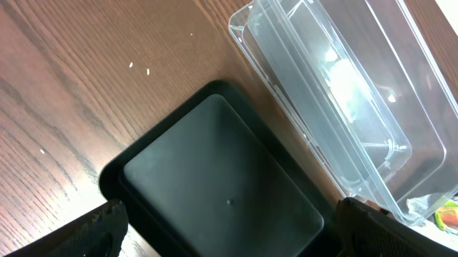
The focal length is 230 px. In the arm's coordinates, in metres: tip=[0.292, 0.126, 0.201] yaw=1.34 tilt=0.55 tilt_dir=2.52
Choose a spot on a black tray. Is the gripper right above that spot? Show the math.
Black tray: at (222, 197)
Going straight down, the gripper lands at: (192, 163)
Error right in the image ≈ 0.038 m
Error up in the image ≈ -0.044 m
Image right, in the arm's axes = (cos(yaw), sin(yaw)) = (cos(1.34), sin(1.34)) = (0.229, 0.973)
Image up, in the arm's axes = (-sin(yaw), cos(yaw)) = (-0.973, 0.229)
Move = error right × image right + error up × image up = 0.038 × (0.229, 0.973) + (-0.044) × (-0.973, 0.229) = (0.052, 0.027) m
Target = tip + move = (0.292, 0.126) + (0.052, 0.027) = (0.344, 0.153) m
Length of the move = √(0.052² + 0.027²) = 0.059 m
Lined up (within 0.02 m)? 0.059 ≥ 0.02, so no
